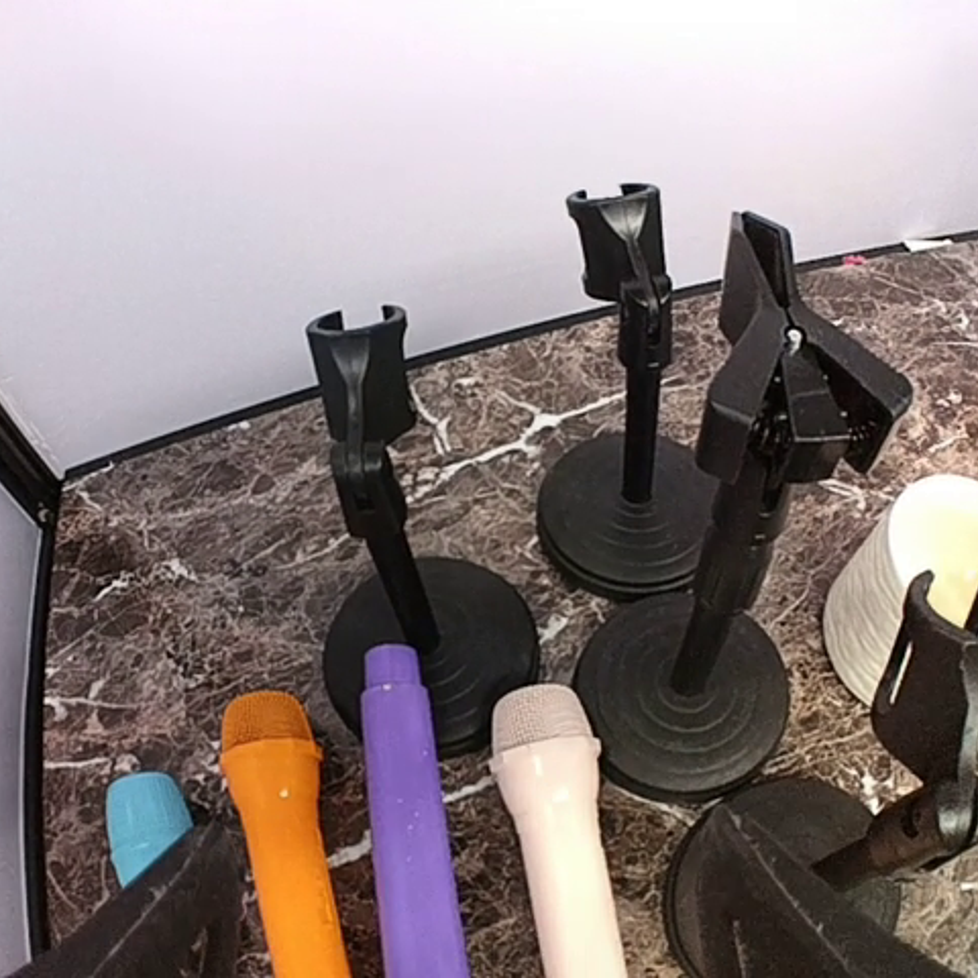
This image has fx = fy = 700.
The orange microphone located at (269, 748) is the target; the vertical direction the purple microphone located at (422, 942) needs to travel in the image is up.
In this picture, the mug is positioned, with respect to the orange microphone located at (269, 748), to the right.
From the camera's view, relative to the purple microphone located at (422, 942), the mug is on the right.
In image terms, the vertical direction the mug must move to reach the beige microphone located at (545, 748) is down.
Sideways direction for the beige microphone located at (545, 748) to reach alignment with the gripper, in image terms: left.
